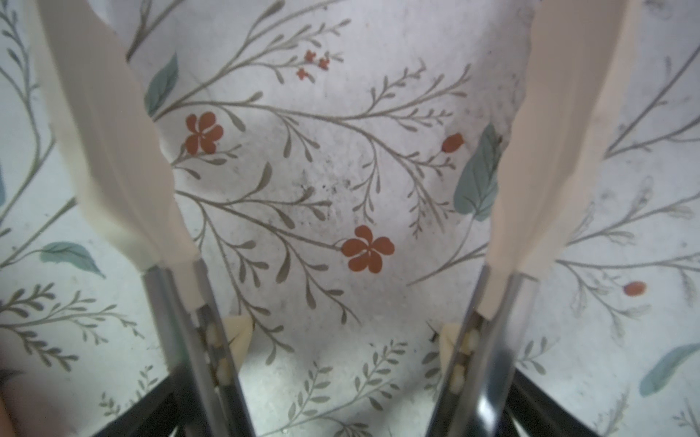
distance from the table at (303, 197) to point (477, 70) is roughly 7.7 cm
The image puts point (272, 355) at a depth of 10.1 cm.
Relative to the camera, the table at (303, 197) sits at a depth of 9.5 cm.
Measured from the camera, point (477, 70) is 8.9 cm away.
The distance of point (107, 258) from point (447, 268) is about 13.6 cm.
